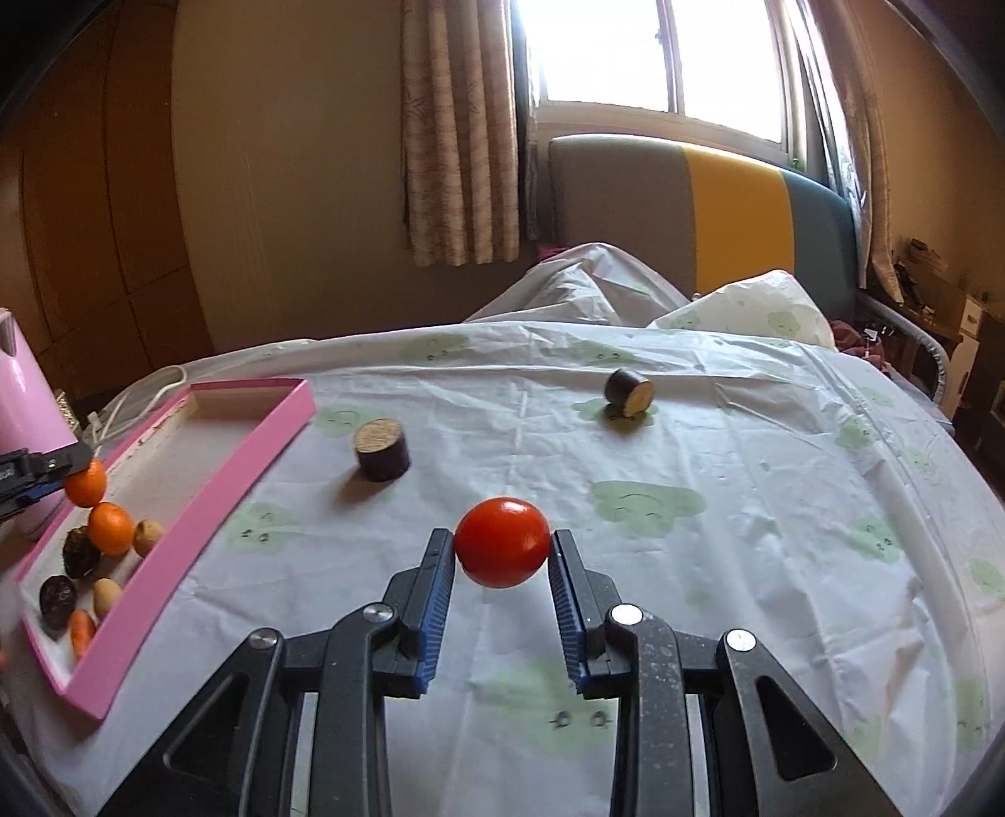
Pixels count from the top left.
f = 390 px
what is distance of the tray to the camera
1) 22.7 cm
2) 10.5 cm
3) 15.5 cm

1

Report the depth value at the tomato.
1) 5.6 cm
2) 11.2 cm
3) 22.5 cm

2

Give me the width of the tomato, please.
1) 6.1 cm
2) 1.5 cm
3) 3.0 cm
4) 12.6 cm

3

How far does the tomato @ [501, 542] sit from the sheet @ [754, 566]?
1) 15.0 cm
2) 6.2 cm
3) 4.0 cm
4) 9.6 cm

1

